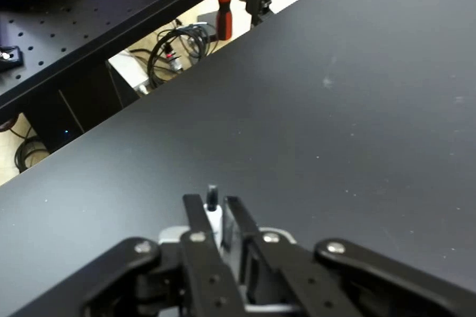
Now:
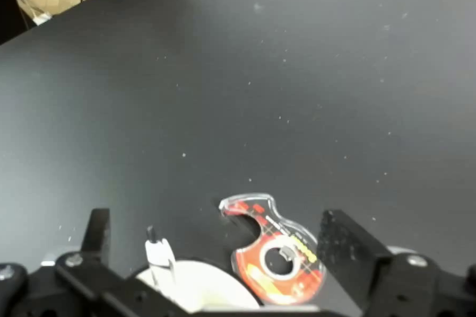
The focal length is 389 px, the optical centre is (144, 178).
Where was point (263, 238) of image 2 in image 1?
hidden
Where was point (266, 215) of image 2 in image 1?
hidden
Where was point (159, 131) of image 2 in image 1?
hidden
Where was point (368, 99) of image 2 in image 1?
[439, 174]
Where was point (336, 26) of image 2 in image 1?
[406, 100]
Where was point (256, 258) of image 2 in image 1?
out of view
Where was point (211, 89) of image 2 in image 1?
[283, 163]
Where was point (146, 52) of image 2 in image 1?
[223, 128]
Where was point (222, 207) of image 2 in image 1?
hidden
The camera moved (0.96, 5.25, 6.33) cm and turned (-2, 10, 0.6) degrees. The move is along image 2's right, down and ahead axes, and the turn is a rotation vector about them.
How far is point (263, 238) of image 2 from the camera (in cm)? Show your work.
Same point in image 1: hidden, so can't triangulate
Depth by eye ~ 29.5 cm
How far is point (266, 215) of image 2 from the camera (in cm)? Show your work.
Same point in image 1: hidden, so can't triangulate
Depth by eye ~ 30.4 cm
